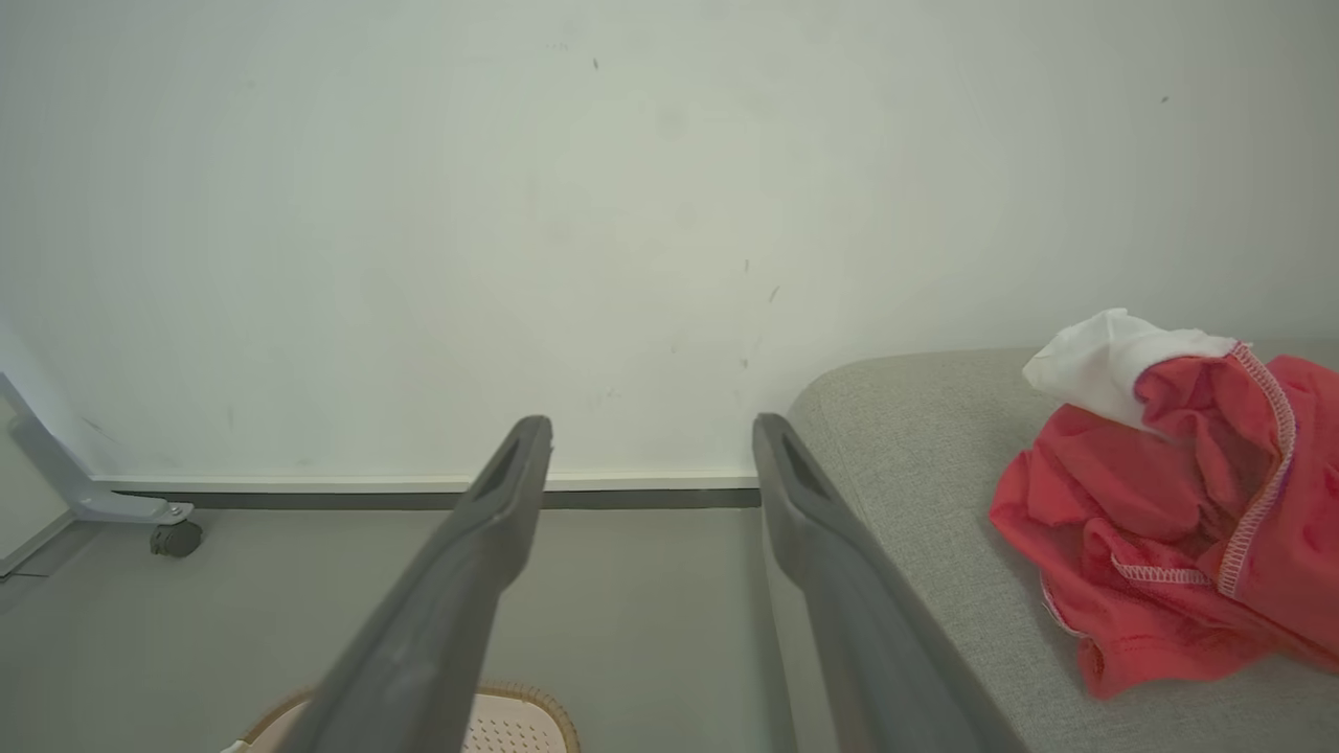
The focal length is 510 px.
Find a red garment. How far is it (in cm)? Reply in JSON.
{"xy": [1182, 503], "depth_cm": 20.6}
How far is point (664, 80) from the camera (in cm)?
49.1
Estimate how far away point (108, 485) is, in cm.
84.7
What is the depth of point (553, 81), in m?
0.498
